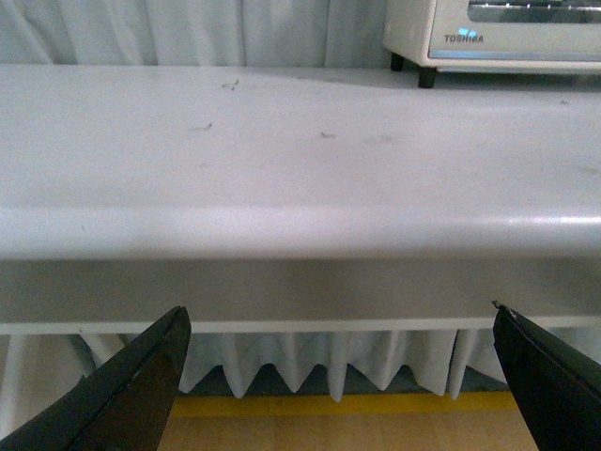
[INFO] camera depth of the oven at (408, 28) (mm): 443
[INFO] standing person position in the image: not in frame
